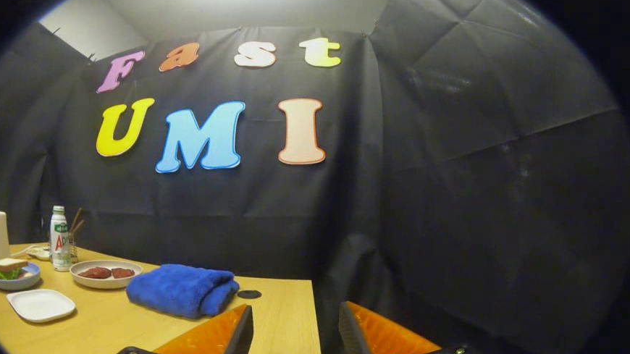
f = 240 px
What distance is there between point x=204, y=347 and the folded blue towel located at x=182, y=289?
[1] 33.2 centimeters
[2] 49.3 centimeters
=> 1
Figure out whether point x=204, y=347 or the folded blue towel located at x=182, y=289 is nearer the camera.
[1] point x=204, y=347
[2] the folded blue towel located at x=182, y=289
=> 1
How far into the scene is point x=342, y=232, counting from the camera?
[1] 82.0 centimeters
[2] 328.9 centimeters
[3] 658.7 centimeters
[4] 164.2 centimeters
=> 1
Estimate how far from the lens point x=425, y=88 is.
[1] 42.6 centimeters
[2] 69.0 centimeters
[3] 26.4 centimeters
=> 2
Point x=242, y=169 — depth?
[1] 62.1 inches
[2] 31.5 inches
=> 2
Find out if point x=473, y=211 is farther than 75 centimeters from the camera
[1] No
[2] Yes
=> 1
